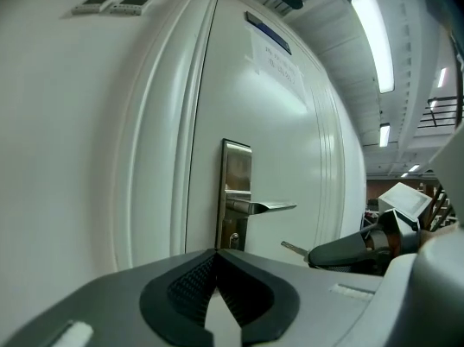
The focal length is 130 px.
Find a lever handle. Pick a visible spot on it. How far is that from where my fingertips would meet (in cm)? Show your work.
Where the fingertips would meet: at (225, 246), depth ≈ 11.0 cm
Lever handle: at (244, 206), depth ≈ 22.7 cm
Ahead = object depth - fingertip depth = 22.7 - 11.0 = 11.7 cm
Right of the fingertips ≈ 4.2 cm
Down from the fingertips ≈ -1.8 cm
Straight-line distance = √(ahead² + right² + down²) = √(11.7² + 4.2² + (-1.8)²) = 12.6 cm
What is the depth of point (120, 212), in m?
0.149
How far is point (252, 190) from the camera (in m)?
0.281
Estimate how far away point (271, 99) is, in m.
0.316
